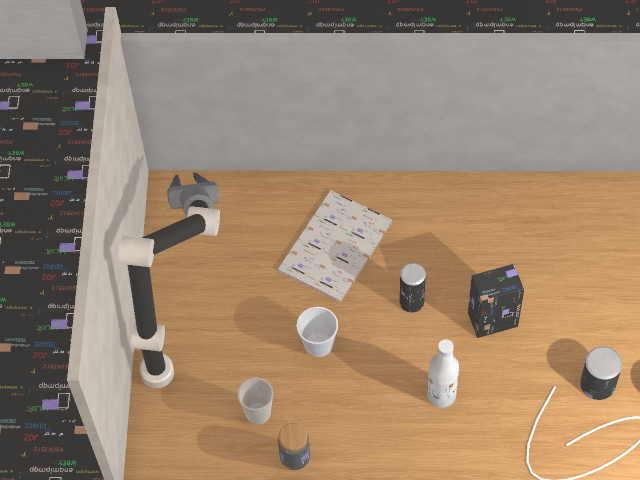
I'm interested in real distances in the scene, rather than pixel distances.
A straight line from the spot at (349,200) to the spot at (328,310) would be 1.1 feet long.
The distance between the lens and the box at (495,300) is 11.3 feet.
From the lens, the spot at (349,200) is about 12.3 feet away.
